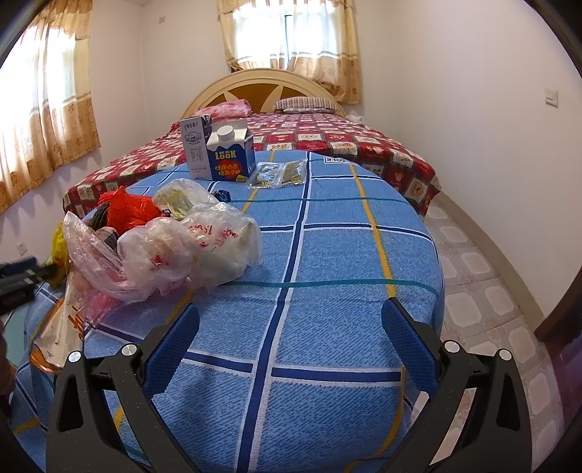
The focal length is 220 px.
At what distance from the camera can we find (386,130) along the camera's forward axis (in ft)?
7.531

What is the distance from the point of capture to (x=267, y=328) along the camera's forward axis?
0.138 m

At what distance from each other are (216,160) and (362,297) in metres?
0.343

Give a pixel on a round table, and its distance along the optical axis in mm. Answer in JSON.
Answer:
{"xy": [327, 255], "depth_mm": 200}

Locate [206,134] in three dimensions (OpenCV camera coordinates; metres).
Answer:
(-0.151, -0.192, 0.365)

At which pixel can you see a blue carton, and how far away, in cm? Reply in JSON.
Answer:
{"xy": [231, 153], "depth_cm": 36.8}

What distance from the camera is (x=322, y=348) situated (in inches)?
4.72

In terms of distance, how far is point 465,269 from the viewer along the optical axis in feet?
3.190

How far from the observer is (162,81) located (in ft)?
6.558

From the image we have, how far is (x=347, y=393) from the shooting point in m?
0.094

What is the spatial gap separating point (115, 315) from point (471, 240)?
175.2 cm

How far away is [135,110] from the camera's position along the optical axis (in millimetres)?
1991

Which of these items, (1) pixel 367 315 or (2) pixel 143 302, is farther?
(2) pixel 143 302

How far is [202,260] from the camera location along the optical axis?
15.2cm

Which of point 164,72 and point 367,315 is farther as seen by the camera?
point 164,72

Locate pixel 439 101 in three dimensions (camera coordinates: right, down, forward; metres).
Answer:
(1.274, -1.151, 1.298)

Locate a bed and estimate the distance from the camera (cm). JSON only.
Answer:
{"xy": [327, 138], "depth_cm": 67.2}

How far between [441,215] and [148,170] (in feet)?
6.130

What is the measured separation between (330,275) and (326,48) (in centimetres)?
272.0

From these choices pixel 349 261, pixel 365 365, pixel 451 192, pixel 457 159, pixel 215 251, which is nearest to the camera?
pixel 365 365

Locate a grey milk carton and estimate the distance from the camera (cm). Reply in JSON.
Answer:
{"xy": [196, 146], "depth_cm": 37.9}
